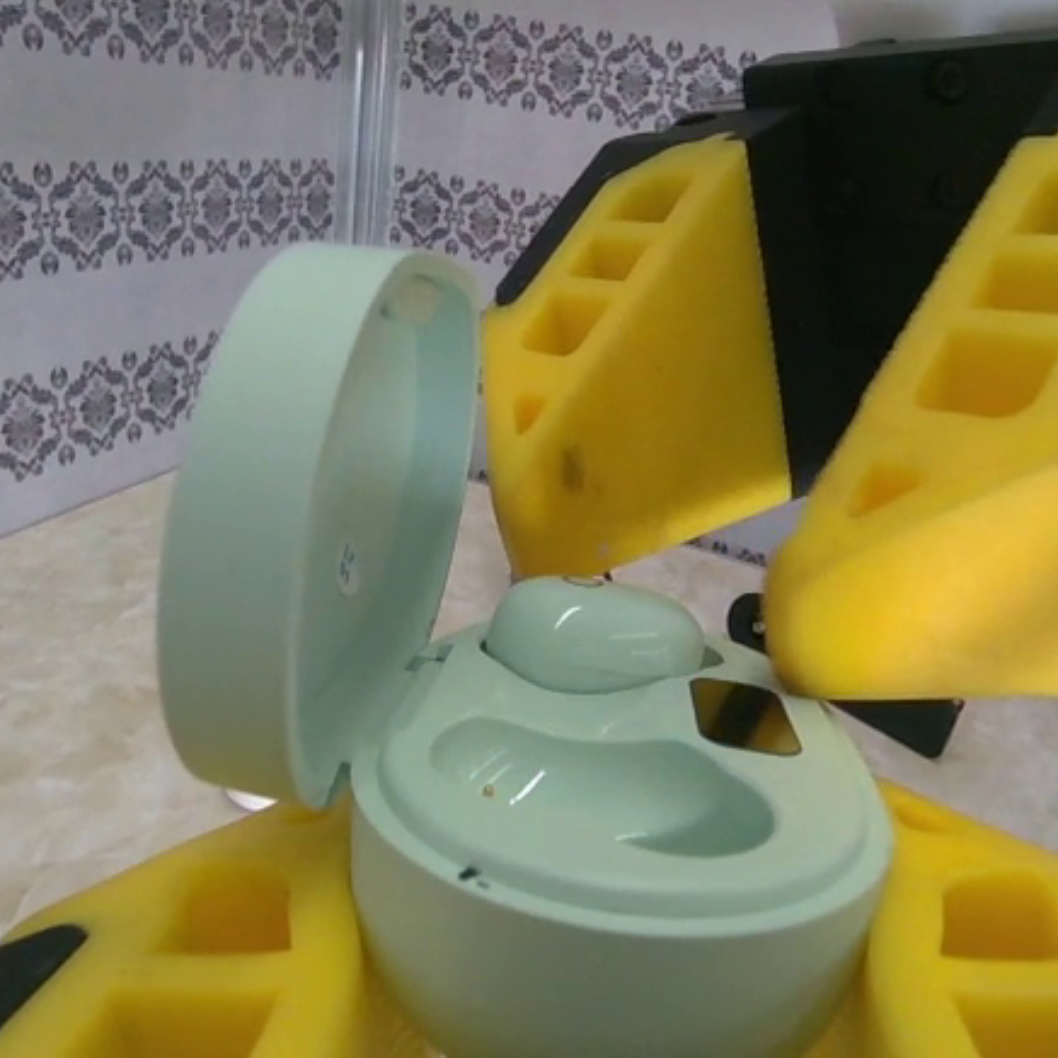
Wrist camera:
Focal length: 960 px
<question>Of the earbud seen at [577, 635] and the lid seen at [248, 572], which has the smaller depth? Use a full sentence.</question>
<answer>The nearer to the camera, of the earbud seen at [577, 635] and the lid seen at [248, 572], is the lid.</answer>
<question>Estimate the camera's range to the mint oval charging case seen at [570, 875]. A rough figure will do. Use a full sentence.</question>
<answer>The mint oval charging case seen at [570, 875] is at a depth of 2 in.</answer>
